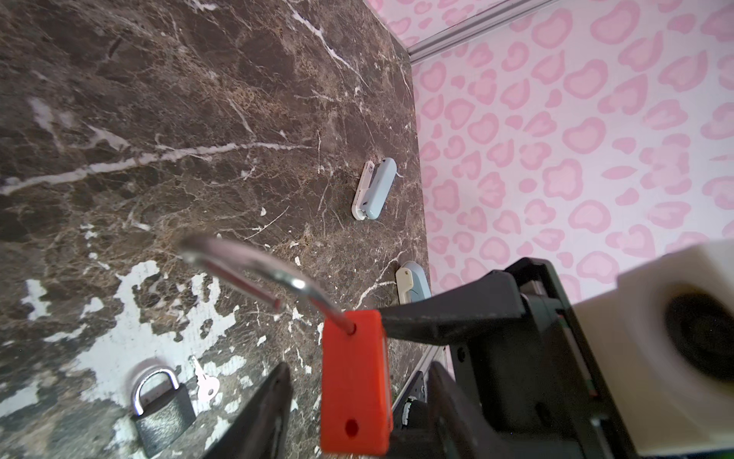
Can you tell me which way the gripper should slide sideways to avoid the small grey padlock? right
What lateral direction should the gripper take to retreat from the silver key? right
